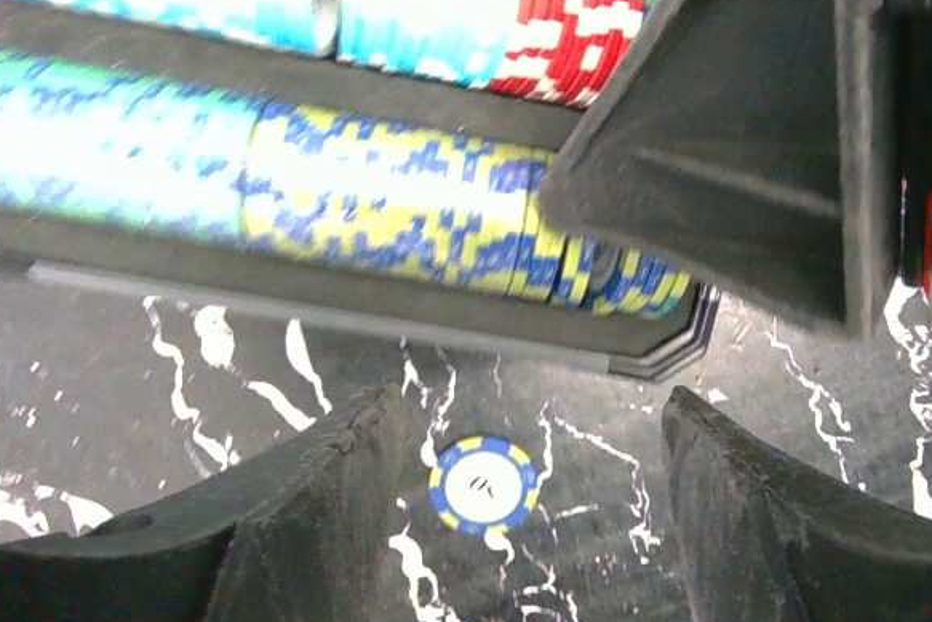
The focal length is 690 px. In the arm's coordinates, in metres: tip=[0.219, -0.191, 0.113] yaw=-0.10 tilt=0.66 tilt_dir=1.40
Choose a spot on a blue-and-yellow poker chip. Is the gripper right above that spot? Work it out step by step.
Blue-and-yellow poker chip: pixel (485, 475)
Going straight down, the gripper lands at: (523, 346)
Error right in the picture ≈ -0.013 m
Error up in the picture ≈ -0.063 m
Picture right, in the arm's axes = (cos(yaw), sin(yaw)) = (cos(-0.10), sin(-0.10)) = (0.995, -0.100)
Picture up, in the arm's axes = (-sin(yaw), cos(yaw)) = (0.100, 0.995)
Move = error right * picture right + error up * picture up = -0.013 * (0.995, -0.100) + (-0.063) * (0.100, 0.995) = (-0.019, -0.061) m
New position = tip + move = (0.219, -0.191) + (-0.019, -0.061) = (0.200, -0.252) m
Distance to move = sqrt((-0.019)^2 + (-0.061)^2) = 0.064 m
Lined up (within 0.02 m)? 0.064 >= 0.02, so no
